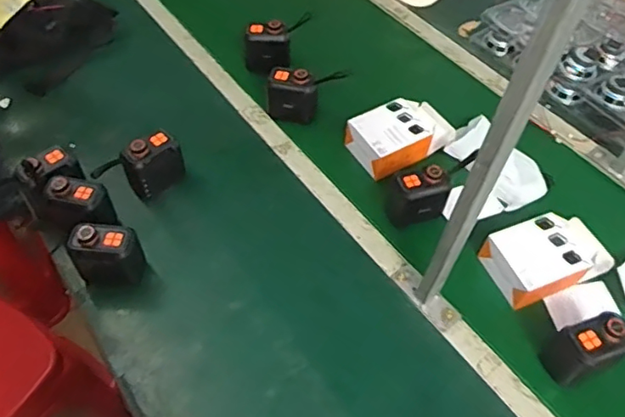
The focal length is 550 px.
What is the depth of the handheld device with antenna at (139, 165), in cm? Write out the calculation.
Opposite edges: (95, 178), (158, 130)
Real span ≈ 12.6 cm
Apparent span = √((158 − 95)² + (178 − 130)²) = 79 px
Distance = focal length × real span / apparent span = 550 × 12.6 / 79 = 87.7 cm
